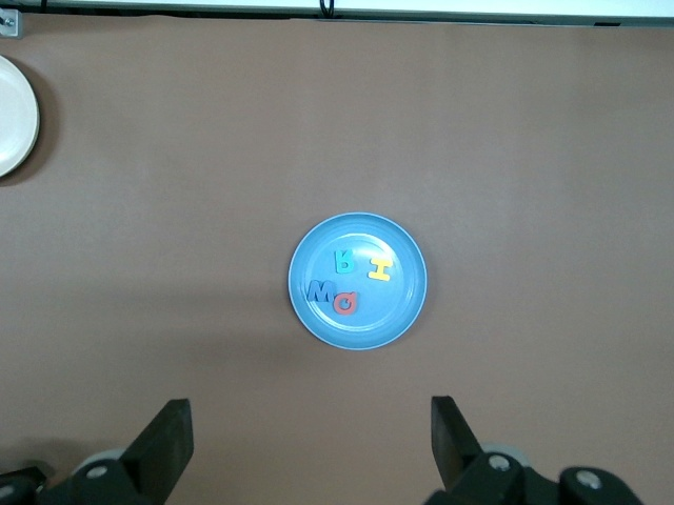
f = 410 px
The camera depth at the point at x=557, y=99 is 59.8 centimetres.
The point at x=293, y=431 sits 60.9 centimetres from the camera.
As far as I can tell, the point at x=245, y=189 is 61.1 centimetres from the camera.
